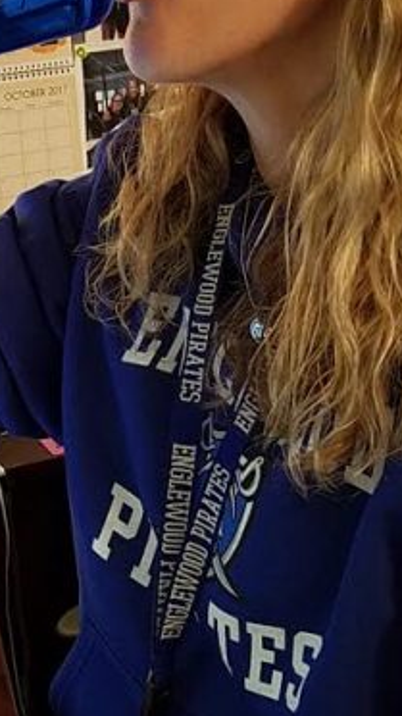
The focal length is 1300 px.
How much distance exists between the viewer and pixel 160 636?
0.85 metres

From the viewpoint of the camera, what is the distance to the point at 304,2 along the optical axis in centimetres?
78

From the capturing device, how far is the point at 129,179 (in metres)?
0.97

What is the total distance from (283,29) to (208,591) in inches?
13.9

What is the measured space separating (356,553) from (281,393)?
106 mm

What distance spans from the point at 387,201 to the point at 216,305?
0.16 m

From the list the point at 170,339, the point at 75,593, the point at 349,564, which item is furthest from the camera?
the point at 75,593

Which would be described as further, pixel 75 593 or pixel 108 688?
pixel 75 593

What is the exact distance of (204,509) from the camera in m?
0.84

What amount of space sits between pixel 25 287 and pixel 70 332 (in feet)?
0.19

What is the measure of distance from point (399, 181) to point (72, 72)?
0.74 metres

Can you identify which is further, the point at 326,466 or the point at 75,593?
the point at 75,593

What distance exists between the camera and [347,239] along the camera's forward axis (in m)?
0.77

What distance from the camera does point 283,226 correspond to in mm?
850

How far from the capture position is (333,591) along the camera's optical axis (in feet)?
2.60

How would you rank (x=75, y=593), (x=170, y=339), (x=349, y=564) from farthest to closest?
(x=75, y=593)
(x=170, y=339)
(x=349, y=564)

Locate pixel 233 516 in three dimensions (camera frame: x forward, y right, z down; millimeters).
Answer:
(833, 21, 102)

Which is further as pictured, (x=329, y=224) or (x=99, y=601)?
(x=99, y=601)

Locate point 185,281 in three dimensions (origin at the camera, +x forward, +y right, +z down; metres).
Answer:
(0.93, -0.01, -0.05)

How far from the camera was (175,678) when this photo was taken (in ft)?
2.87

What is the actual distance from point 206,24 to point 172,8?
0.07ft

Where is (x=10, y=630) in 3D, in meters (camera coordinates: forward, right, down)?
(1.27, -0.19, 0.27)

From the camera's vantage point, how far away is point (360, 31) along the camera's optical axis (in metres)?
0.77
